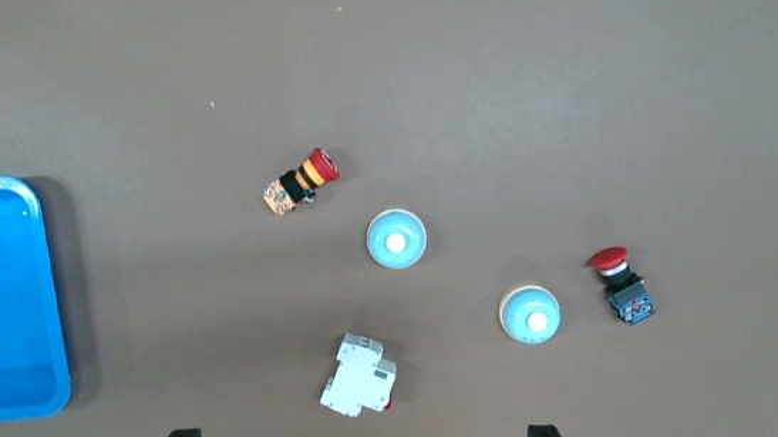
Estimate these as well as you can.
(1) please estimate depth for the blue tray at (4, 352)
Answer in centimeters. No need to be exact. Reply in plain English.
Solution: The distance from the camera to the blue tray at (4, 352) is 62 centimeters.
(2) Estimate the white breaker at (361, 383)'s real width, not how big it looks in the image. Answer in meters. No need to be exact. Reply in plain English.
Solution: The width of the white breaker at (361, 383) is 0.06 meters.
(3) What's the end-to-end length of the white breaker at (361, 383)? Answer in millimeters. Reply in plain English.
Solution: Along its longest axis, the white breaker at (361, 383) measures 84 millimeters.
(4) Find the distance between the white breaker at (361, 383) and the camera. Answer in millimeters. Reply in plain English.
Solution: From the viewpoint of this photo, the white breaker at (361, 383) is 583 millimeters away.
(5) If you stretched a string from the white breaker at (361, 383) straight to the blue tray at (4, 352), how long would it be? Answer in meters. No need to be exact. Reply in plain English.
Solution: The actual distance between the white breaker at (361, 383) and the blue tray at (4, 352) is close to 0.41 meters.
